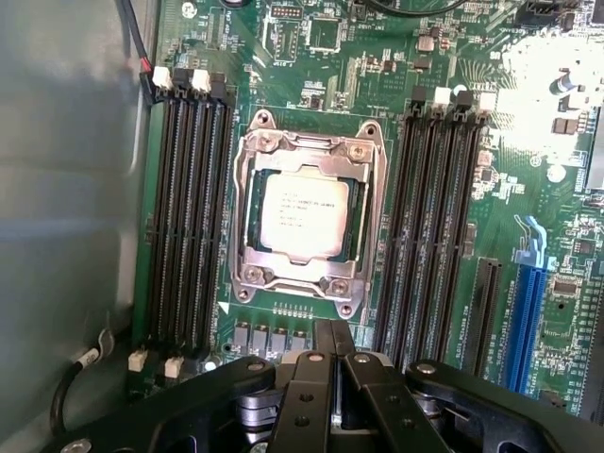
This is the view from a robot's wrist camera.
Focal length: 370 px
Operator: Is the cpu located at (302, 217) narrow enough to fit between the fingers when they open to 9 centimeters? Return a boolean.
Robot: true
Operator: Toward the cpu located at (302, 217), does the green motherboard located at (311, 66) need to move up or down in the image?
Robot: down
